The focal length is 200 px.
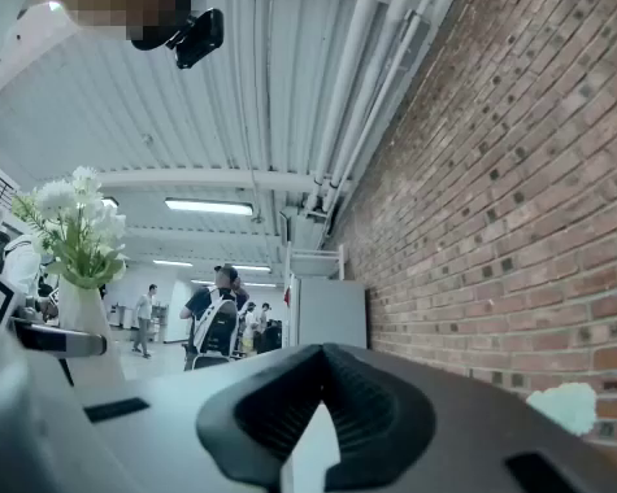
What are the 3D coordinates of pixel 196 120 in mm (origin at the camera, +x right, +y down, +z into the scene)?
(-1115, -1233, 1596)

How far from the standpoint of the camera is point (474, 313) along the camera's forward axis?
0.526m

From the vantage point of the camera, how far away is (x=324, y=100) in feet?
4.733

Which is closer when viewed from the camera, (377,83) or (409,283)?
(409,283)

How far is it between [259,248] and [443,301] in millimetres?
3707

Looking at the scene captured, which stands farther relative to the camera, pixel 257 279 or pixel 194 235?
pixel 257 279

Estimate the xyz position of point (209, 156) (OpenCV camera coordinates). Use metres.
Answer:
(-1.155, -1.038, 2.038)

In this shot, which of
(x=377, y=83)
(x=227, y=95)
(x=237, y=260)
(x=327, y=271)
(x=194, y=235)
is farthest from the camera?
(x=237, y=260)

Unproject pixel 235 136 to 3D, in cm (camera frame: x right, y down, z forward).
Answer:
(-76.3, -112.6, 181.3)

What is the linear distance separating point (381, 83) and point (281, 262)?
12.738 feet

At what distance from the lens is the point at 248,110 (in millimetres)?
1523

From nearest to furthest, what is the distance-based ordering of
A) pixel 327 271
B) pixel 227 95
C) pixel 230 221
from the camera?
pixel 227 95
pixel 327 271
pixel 230 221

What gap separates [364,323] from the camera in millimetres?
1301

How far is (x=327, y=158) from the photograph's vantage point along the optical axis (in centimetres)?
159.9

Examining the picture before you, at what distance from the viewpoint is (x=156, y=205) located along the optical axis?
9.477 ft

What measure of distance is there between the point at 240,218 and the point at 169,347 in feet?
14.941

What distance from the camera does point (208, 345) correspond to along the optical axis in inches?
52.70

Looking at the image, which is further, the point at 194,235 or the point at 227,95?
the point at 194,235

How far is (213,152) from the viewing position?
1.991m

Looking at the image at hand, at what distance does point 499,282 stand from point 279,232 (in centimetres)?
347.5

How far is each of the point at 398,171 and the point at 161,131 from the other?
2342 mm

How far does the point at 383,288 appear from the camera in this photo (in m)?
1.230

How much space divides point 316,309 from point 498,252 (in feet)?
3.550
